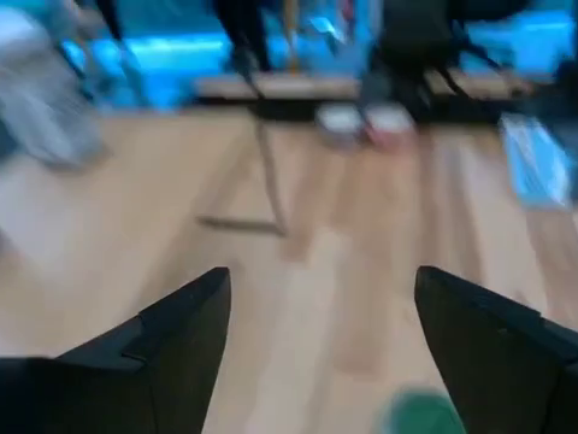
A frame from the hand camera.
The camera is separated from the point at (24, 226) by 10.3 in.
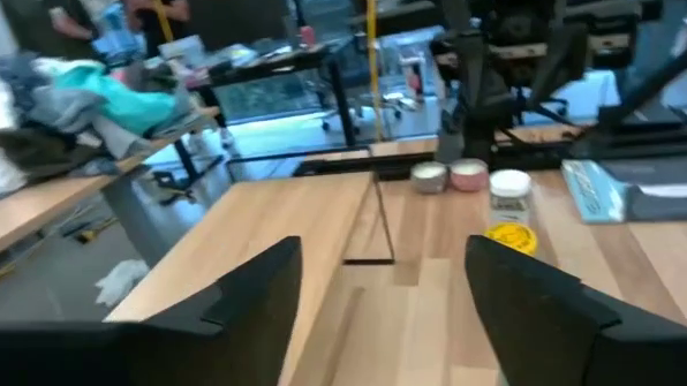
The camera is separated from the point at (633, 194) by 20.9 in.
